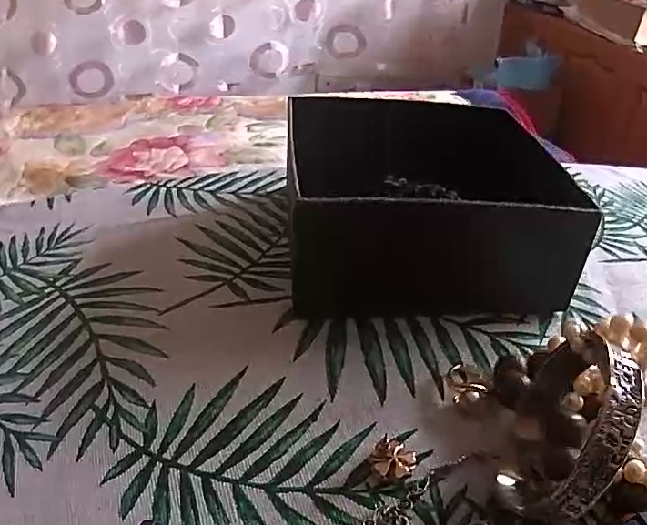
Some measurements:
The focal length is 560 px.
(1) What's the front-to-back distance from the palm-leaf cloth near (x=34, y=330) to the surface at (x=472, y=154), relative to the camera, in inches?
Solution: 3.7
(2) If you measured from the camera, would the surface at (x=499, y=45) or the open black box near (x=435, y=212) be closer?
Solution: open black box near (x=435, y=212)
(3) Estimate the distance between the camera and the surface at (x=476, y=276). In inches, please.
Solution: 8.9
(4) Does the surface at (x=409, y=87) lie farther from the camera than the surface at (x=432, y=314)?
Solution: Yes
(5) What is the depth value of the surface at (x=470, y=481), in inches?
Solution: 6.7
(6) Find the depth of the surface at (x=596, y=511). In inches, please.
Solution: 5.8
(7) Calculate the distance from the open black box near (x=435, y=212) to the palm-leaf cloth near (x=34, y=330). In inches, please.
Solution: 7.0
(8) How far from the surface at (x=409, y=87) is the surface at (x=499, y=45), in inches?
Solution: 17.0
